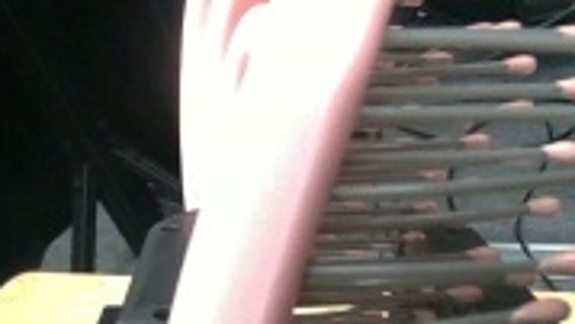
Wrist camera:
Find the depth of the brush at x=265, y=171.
5.6 centimetres
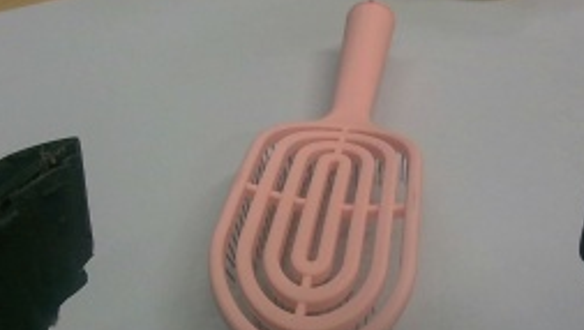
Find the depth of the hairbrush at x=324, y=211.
20.0 centimetres
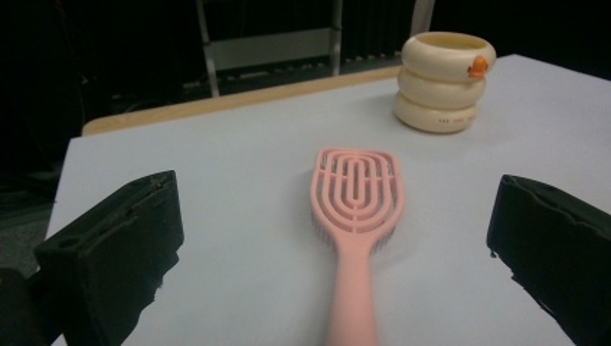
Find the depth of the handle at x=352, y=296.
17.7 centimetres
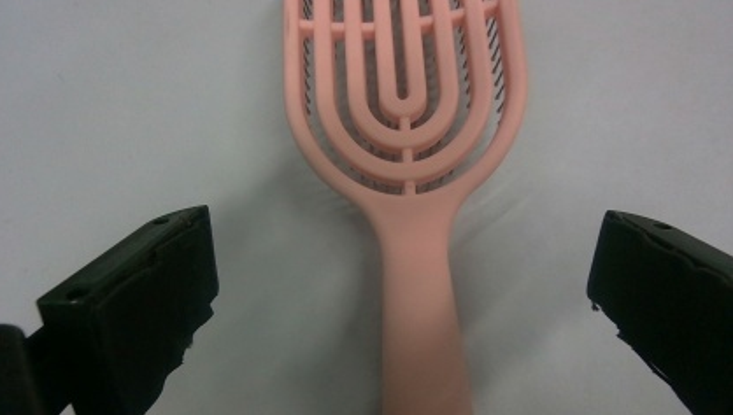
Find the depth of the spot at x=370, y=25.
12.2 centimetres
